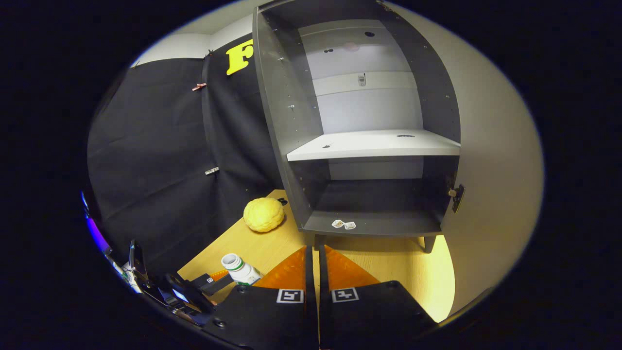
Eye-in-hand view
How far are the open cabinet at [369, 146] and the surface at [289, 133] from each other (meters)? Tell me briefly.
approx 0.165 m
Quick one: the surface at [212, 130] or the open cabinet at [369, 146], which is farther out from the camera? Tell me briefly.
The farther one is the surface at [212, 130].
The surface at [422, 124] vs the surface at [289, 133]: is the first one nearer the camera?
no
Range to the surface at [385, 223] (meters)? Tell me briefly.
I'd estimate 0.305 m.
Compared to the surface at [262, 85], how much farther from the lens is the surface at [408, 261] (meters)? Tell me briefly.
Around 0.051 m deeper.
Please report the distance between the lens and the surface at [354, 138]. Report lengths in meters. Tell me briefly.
0.354 m from the camera.
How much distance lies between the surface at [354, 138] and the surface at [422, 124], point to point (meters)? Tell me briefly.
Roughly 0.268 m in a straight line.
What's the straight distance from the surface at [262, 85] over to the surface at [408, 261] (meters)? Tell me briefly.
Best guess: 0.569 m.
